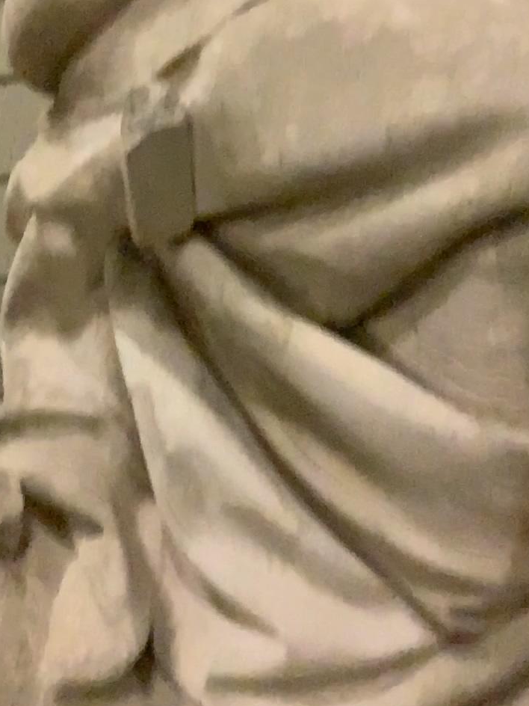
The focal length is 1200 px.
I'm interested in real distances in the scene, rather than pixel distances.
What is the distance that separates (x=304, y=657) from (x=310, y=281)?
1.99ft

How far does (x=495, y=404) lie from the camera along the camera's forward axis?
1695mm

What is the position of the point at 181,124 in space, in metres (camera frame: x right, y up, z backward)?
(-0.12, 0.32, -1.67)

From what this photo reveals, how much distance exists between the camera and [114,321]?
211 cm

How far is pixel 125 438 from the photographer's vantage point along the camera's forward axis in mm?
2034

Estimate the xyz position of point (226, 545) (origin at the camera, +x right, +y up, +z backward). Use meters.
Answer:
(-0.06, -0.30, -1.93)

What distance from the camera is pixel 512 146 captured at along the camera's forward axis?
156 centimetres

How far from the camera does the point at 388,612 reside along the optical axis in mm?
1924

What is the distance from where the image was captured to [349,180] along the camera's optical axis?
1.67m

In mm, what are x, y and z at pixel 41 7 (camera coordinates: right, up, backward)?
(-358, 556, -1863)

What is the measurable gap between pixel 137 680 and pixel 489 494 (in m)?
0.66

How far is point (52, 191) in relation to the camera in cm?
184

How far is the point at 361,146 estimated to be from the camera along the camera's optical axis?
163 centimetres

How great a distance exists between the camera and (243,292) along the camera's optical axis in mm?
1808
